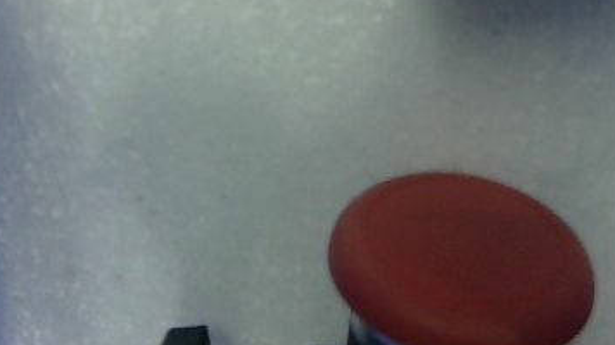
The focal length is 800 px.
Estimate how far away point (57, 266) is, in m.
0.147
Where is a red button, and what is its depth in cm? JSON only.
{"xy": [456, 266], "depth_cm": 12.6}
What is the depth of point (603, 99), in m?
0.135
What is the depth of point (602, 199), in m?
0.142
